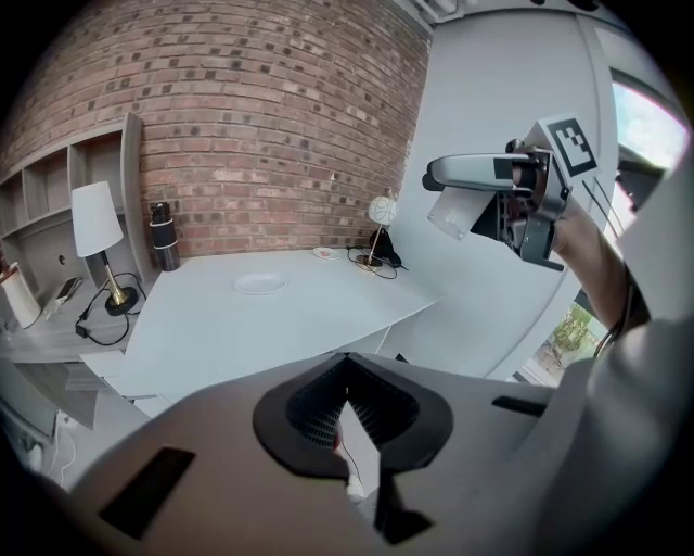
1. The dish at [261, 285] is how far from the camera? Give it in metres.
0.524 metres
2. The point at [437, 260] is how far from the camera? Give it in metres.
0.912 metres
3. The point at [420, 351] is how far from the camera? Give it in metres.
1.056 metres
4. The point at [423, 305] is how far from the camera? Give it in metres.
0.644 metres
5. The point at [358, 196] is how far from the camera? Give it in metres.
0.899 metres
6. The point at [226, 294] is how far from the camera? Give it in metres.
0.442 metres
